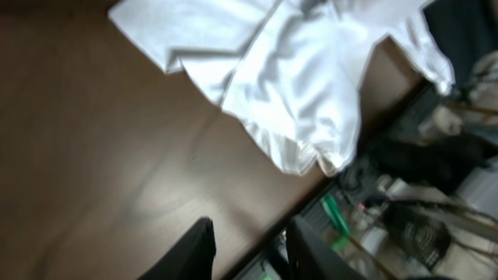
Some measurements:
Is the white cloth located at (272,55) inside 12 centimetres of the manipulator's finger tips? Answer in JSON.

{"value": false}

